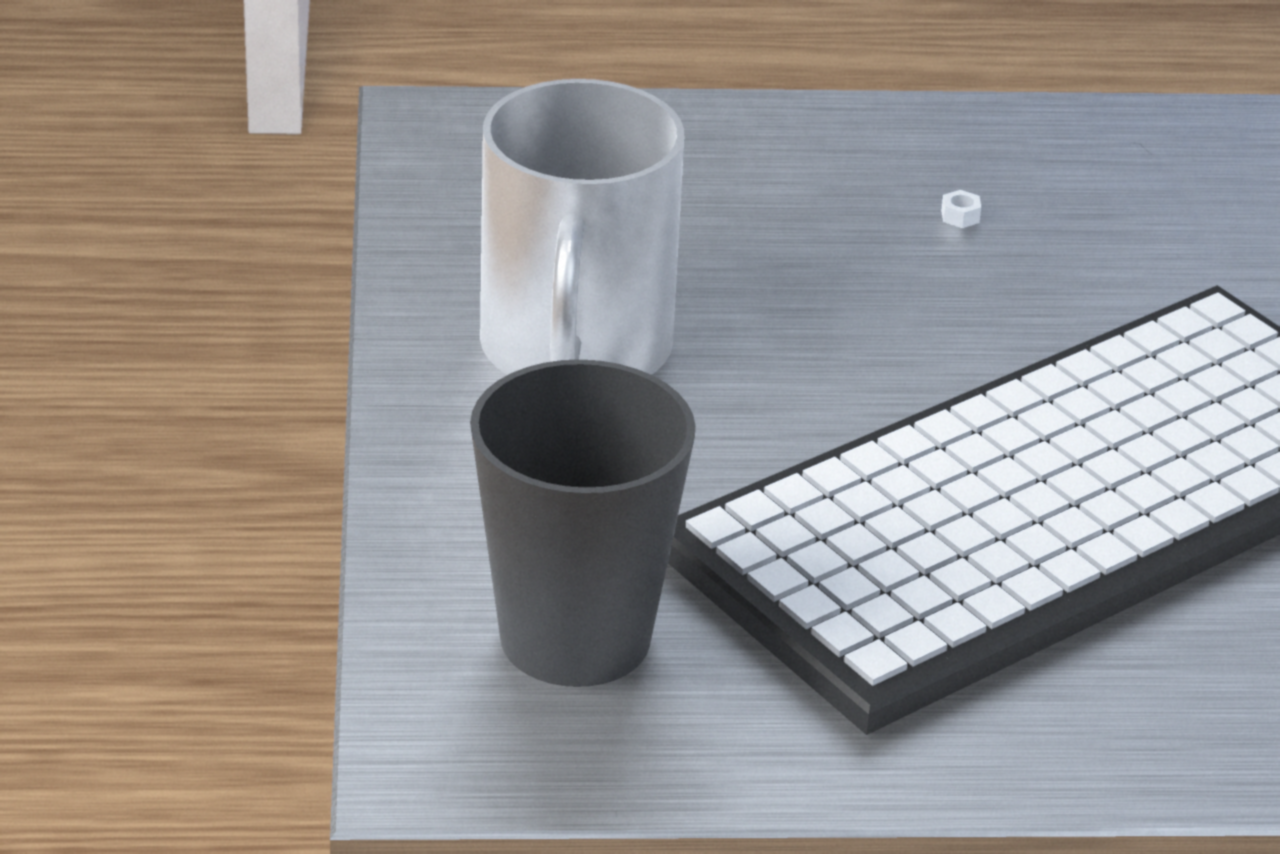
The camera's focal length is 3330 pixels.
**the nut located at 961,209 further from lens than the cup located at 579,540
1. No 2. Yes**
2

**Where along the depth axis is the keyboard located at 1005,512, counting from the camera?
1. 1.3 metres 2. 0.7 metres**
1

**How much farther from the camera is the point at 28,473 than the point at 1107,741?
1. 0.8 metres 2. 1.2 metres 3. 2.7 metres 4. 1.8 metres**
2

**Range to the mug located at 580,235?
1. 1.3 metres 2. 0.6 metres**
1

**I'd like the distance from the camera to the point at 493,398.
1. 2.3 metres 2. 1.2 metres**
2

